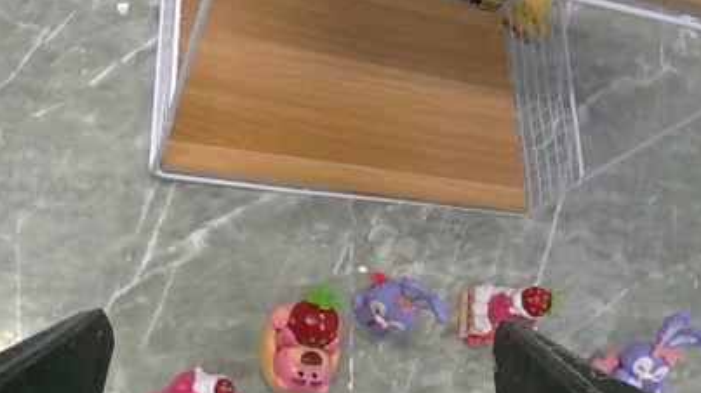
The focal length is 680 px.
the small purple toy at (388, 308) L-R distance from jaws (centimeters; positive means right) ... +4.4
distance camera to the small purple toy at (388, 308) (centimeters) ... 44.3
